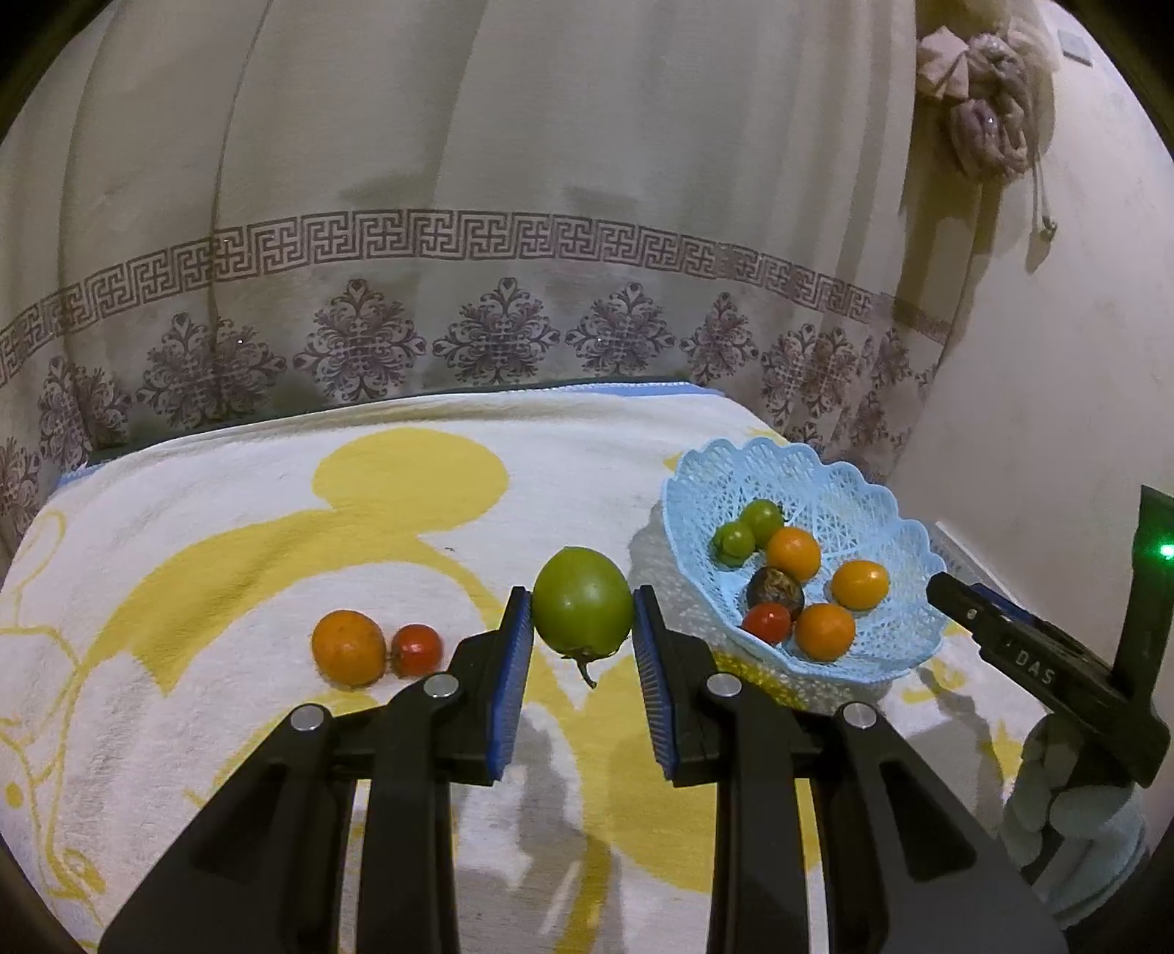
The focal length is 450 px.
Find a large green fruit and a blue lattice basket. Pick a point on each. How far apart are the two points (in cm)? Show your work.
Large green fruit: pixel (582, 610), depth ~ 11.1 cm
Blue lattice basket: pixel (872, 514), depth ~ 30.6 cm
Difference in the image plane ~ 23.2 cm
Depth difference = 30.6 - 11.1 = 19.5 cm
Straight-line distance = sqrt(difference in the image plane**2 + depth difference**2) = sqrt(23.2**2 + 19.5**2) = 30.3 cm
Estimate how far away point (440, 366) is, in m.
0.46
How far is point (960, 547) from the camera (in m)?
0.76
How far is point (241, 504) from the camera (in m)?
0.26
